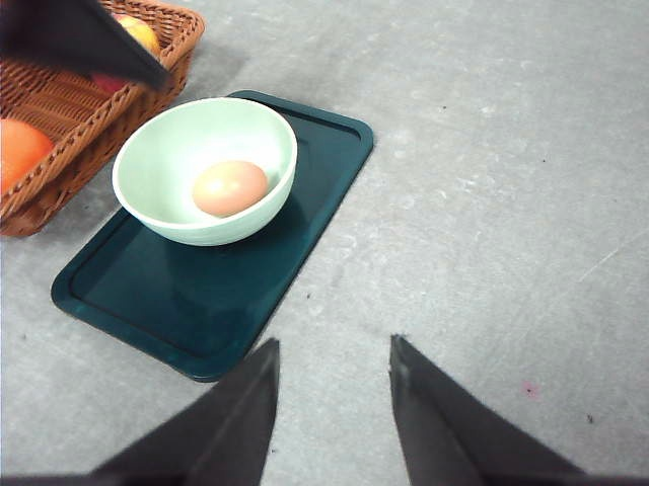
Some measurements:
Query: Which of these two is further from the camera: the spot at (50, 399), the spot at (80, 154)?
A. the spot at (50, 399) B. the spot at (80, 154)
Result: B. the spot at (80, 154)
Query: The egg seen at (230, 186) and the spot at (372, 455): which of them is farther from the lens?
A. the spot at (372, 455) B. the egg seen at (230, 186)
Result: B. the egg seen at (230, 186)
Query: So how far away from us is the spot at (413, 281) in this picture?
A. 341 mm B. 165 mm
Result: A. 341 mm
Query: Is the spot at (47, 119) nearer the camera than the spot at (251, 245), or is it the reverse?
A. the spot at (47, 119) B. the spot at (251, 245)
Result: B. the spot at (251, 245)
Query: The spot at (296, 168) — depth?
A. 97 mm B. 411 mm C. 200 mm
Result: B. 411 mm
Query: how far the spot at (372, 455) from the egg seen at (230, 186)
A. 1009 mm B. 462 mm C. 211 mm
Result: C. 211 mm
